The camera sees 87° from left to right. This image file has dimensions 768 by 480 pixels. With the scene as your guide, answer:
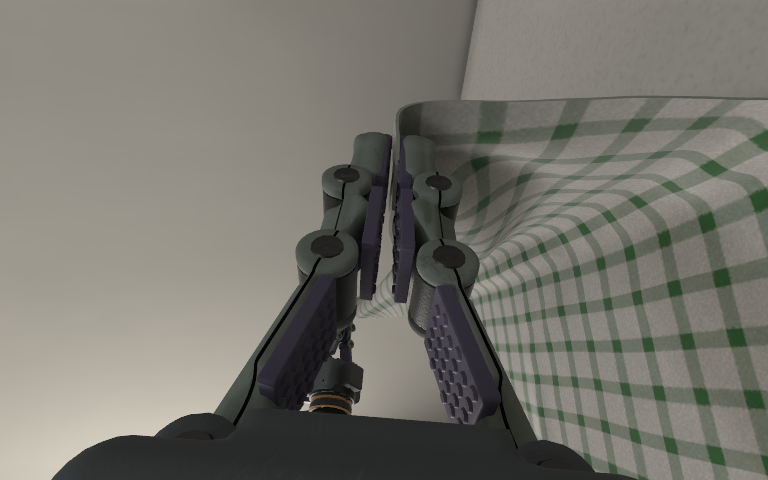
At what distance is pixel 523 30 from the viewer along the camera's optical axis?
1.451ft

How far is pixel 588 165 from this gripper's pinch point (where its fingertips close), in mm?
134

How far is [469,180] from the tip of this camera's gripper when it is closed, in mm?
76

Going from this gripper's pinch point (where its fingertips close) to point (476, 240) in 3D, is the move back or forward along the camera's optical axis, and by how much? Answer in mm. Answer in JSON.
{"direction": "forward", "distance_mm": 141}

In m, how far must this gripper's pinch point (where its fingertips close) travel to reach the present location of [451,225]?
0.031

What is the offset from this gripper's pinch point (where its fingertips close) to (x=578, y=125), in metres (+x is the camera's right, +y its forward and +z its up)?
(0.080, 0.033, 0.030)

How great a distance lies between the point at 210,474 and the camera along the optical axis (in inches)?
1.79

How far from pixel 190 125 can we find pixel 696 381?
65.2 cm

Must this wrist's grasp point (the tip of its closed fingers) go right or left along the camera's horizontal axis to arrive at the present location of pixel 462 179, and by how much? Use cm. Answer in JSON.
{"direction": "right", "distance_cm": 3.6}

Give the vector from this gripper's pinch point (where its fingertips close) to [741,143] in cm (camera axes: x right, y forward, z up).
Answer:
(16.8, 5.4, 2.8)

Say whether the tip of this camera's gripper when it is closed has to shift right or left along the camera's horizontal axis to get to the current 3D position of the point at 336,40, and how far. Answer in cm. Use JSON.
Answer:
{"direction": "left", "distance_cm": 6.9}

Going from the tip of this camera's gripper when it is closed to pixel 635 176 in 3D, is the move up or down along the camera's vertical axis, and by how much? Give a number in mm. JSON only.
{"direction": "up", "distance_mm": 20}

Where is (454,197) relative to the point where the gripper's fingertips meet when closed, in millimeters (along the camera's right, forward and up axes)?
(18, -23, -6)

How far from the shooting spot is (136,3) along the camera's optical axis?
50.3 cm

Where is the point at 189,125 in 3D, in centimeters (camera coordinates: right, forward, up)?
(-29.0, 60.3, 17.1)

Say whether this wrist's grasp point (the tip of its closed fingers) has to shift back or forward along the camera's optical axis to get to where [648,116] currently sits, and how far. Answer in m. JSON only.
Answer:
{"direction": "forward", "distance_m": 0.033}

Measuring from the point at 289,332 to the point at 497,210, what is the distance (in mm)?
195

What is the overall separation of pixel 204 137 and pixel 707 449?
2.179ft

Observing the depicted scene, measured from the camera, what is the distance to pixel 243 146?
63.6cm

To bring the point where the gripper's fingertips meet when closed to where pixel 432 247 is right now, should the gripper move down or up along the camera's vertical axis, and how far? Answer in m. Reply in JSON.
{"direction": "down", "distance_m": 0.020}
